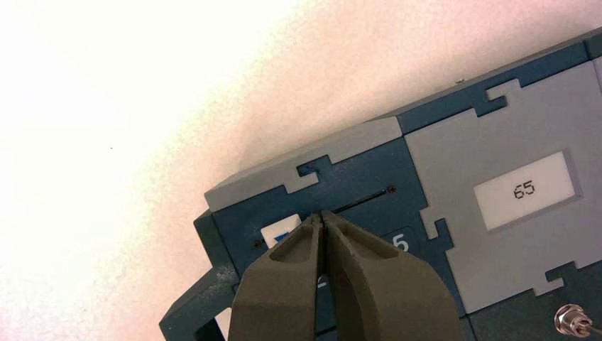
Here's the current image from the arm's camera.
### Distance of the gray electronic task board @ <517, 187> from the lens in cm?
~15.4cm

